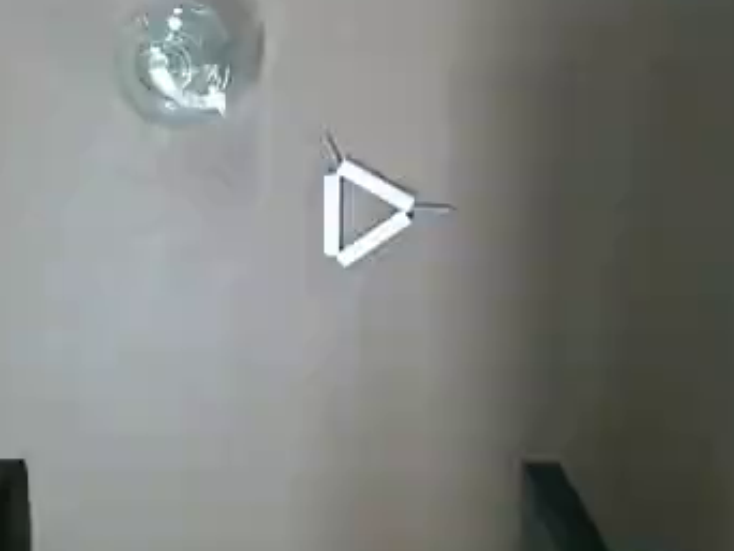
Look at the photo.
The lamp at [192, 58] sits 541 millimeters from the camera.
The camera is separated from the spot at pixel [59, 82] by 544 millimeters.
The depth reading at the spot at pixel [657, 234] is 580 millimeters.
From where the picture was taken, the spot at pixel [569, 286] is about 589 millimeters away.
